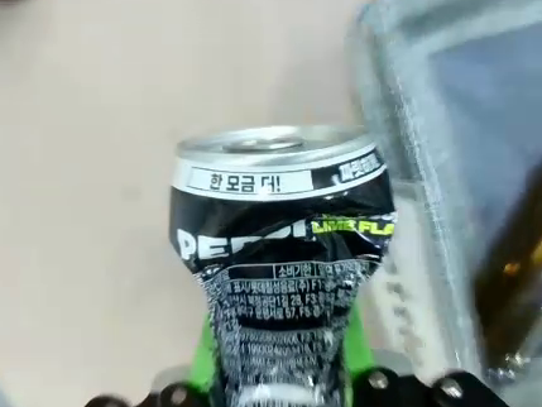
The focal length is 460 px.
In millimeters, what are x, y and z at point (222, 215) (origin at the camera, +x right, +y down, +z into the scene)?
(-11, 3, 103)

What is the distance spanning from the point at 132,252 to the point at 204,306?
0.184 ft

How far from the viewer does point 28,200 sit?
27.4cm

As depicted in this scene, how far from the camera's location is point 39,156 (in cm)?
26.6

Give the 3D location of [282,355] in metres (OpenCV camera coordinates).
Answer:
(0.003, 0.038, 0.112)

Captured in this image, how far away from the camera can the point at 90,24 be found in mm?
242

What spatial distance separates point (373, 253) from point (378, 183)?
0.055ft

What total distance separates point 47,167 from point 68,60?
2.72 inches

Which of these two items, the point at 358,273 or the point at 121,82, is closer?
the point at 358,273

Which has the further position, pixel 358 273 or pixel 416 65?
pixel 416 65

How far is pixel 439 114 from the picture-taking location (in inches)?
9.18

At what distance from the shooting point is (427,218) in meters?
0.174

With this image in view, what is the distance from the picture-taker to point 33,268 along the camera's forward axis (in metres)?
0.286

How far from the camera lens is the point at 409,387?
0.102 metres

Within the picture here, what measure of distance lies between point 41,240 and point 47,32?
13.6 cm

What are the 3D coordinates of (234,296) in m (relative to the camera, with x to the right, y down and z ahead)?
(-0.009, 0.022, 0.109)

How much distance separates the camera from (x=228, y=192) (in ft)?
0.334

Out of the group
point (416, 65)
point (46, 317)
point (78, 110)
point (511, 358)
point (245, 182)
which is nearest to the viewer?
point (245, 182)

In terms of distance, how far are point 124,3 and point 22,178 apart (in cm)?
13.1

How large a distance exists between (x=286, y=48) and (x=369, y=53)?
7.0 centimetres

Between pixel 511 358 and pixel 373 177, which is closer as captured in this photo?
pixel 373 177

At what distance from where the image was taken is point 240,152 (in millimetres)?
105

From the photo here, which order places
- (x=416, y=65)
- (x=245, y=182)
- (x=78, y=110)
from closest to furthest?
(x=245, y=182), (x=416, y=65), (x=78, y=110)
